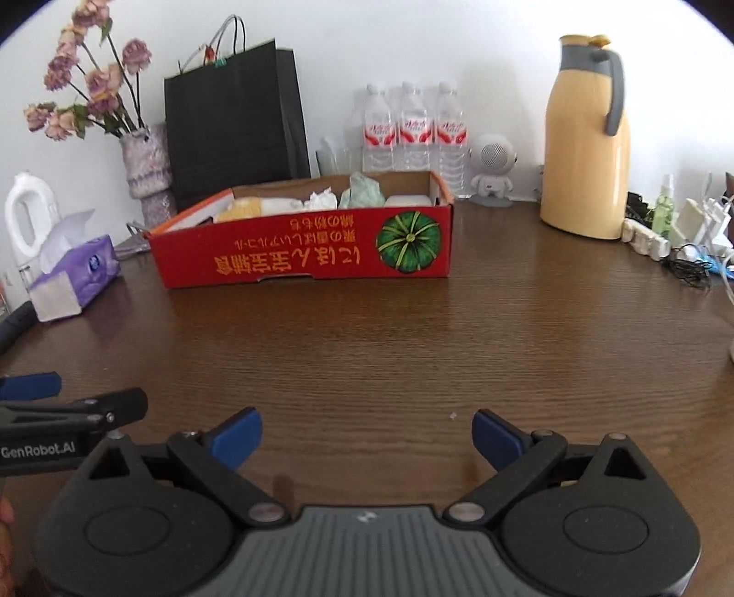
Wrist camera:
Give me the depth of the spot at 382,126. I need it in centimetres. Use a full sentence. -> Measured from the camera, the spot at 382,126 is 51.7 cm away.
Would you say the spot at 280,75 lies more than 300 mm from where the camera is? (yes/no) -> Yes.
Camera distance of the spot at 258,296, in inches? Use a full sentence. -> The distance between the lens and the spot at 258,296 is 12.5 in.
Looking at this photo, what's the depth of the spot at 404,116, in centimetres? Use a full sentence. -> Along the camera's viewing axis, the spot at 404,116 is 50.9 cm out.
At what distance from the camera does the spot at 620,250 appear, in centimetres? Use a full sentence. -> The z-distance from the camera to the spot at 620,250 is 37.5 cm.
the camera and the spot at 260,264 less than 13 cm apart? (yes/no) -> No.
